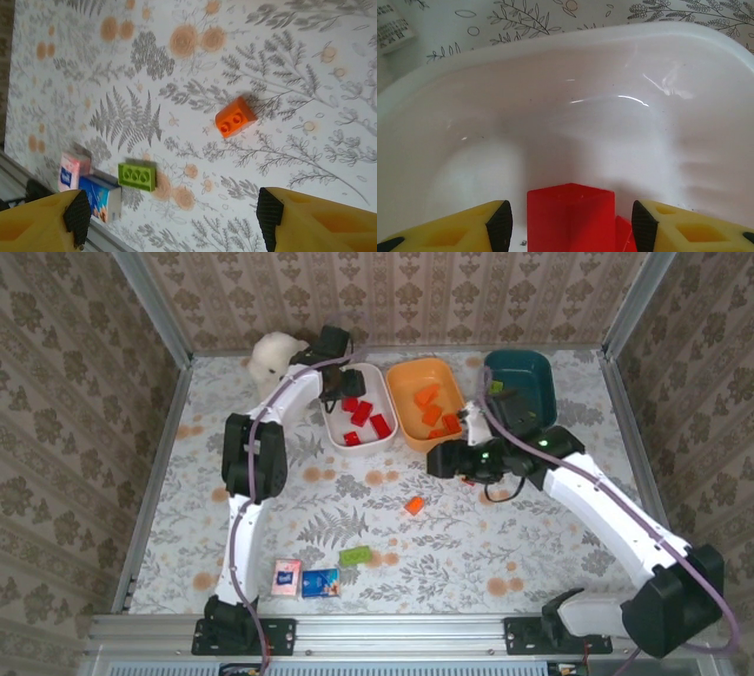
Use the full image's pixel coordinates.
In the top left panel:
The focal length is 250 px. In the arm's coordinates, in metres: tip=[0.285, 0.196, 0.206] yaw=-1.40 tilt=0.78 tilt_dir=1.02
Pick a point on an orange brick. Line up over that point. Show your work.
Orange brick: at (235, 116)
Where the gripper would land: (289, 144)
Gap right in the image ≈ -0.042 m
Gap up in the image ≈ 0.029 m
Image right, in the arm's axes = (cos(yaw), sin(yaw)) = (cos(-1.40), sin(-1.40)) = (0.170, -0.985)
Image up, in the arm's axes = (-sin(yaw), cos(yaw)) = (0.985, 0.170)
Move = gap right × image right + gap up × image up = -0.042 × (0.170, -0.985) + 0.029 × (0.985, 0.170) = (0.021, 0.046) m
Goal = tip + move = (0.285, 0.196) + (0.021, 0.046) = (0.306, 0.242) m
Distance to move = √(0.021² + 0.046²) = 0.051 m
Lined up to begin with (within 0.02 m)? 0.051 ≥ 0.02, so no
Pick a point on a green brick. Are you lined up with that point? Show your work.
Green brick: at (136, 176)
Where the gripper would land: (289, 144)
Gap right in the image ≈ -0.203 m
Gap up in the image ≈ -0.054 m
Image right, in the arm's axes = (cos(yaw), sin(yaw)) = (cos(-1.40), sin(-1.40)) = (0.170, -0.985)
Image up, in the arm's axes = (-sin(yaw), cos(yaw)) = (0.985, 0.170)
Move = gap right × image right + gap up × image up = -0.203 × (0.170, -0.985) + (-0.054) × (0.985, 0.170) = (-0.088, 0.191) m
Goal = tip + move = (0.285, 0.196) + (-0.088, 0.191) = (0.197, 0.387) m
Distance to move = √((-0.088)² + 0.191²) = 0.210 m
Lined up (within 0.02 m)? 0.210 ≥ 0.02, so no
